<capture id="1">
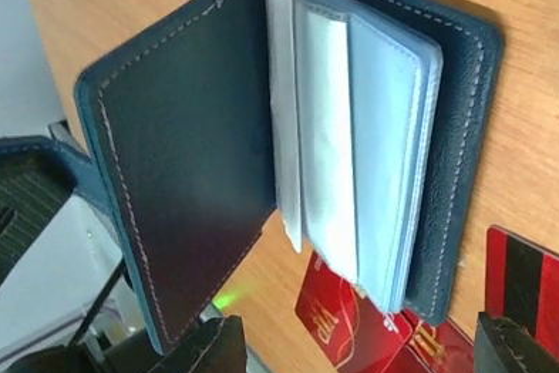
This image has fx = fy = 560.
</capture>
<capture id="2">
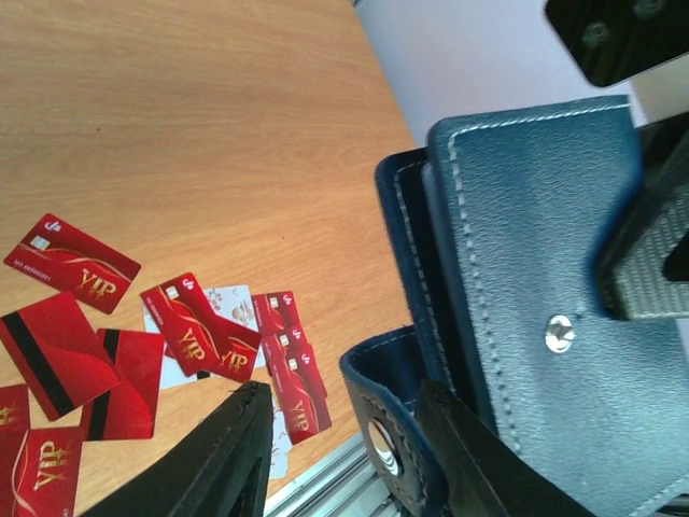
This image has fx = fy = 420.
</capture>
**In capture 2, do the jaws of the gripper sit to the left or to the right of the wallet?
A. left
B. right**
A

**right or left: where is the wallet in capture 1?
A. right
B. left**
B

